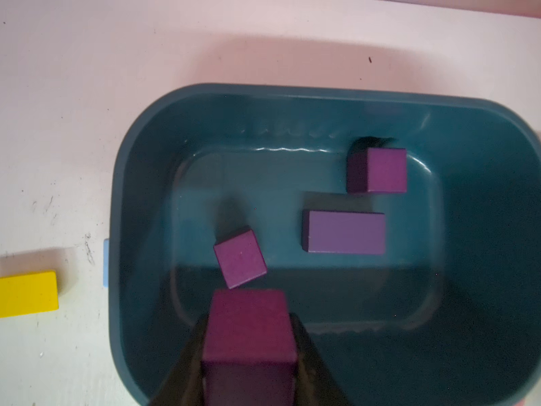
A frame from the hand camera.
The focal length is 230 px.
If the robot must leave behind whichever item appears nearer the top of the photo, which of the cube located at [250, 347] or the purple brick located at [334, 231] does it take?
Answer: the cube
If I tell you to grab whichever is farther left in the image, which do you take, the purple brick located at [334, 231] or the cube located at [250, 347]?
Answer: the cube
Horizontally in the camera view, the space between the cube located at [250, 347] and the purple brick located at [334, 231] lies on which side of the cube located at [250, 347], right or left?
Answer: right
